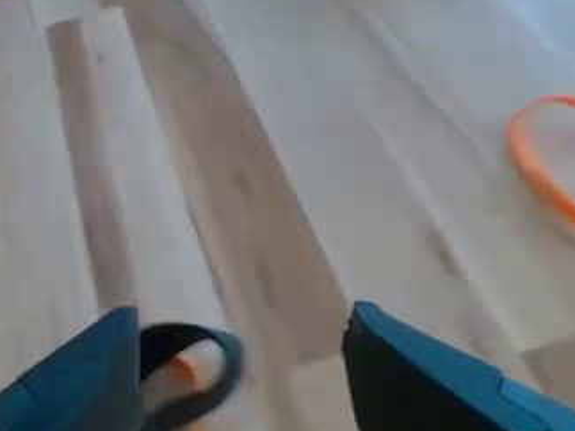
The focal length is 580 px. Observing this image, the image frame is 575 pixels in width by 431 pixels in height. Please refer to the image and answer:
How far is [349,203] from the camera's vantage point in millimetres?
236

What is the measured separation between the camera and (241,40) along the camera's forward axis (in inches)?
11.64

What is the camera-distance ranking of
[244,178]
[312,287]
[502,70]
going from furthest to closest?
1. [502,70]
2. [244,178]
3. [312,287]

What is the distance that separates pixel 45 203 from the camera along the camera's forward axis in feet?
0.784

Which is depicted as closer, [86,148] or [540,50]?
[86,148]

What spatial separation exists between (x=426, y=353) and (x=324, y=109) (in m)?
0.192

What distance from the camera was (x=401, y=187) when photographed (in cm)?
24.0

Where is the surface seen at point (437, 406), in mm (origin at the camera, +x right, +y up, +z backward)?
(18, -24, -75)

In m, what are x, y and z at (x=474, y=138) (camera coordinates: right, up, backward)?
(0.075, 0.032, -0.254)

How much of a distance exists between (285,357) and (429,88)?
0.465 feet

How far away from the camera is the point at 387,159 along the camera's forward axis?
0.249m

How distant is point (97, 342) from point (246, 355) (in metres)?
0.124

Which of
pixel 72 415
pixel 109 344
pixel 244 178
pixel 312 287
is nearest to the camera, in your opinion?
pixel 72 415

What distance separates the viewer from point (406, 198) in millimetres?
237

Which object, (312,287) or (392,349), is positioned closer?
(392,349)

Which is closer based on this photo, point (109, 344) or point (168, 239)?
point (109, 344)

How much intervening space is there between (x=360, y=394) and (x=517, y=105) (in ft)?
0.660

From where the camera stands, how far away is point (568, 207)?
230 millimetres

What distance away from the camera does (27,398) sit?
0.062 metres

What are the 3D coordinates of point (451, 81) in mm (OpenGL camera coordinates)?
(71, 60, -273)

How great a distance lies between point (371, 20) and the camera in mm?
299

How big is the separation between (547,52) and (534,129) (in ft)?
0.157

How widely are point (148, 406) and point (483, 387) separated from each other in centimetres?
14.0
